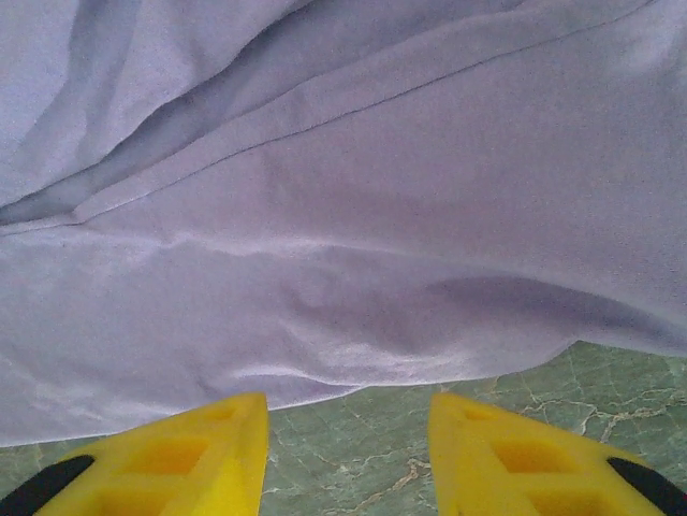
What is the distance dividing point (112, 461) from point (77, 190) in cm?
15.2

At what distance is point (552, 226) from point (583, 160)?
2.3 cm

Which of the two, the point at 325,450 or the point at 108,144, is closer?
the point at 108,144

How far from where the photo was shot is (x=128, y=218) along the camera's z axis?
17.6cm

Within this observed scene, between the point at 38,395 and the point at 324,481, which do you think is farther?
the point at 38,395

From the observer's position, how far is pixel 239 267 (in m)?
0.174

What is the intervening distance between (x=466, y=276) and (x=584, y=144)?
5.8 cm

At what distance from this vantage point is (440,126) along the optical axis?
0.139 meters

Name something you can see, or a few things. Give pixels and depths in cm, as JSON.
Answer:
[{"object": "table", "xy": [526, 391], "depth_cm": 16.4}]

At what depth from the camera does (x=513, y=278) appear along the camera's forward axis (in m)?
0.150

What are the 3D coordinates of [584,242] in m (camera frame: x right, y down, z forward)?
(0.080, -0.004, 0.141)

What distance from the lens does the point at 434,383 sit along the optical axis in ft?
0.530

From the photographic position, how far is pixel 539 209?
5.54 inches

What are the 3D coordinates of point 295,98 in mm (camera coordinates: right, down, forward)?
(-18, -54, 146)

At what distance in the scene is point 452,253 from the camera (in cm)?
15.2

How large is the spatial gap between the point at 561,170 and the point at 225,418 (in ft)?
0.404

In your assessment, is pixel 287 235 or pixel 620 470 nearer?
pixel 620 470

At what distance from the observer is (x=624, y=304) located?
0.145 meters
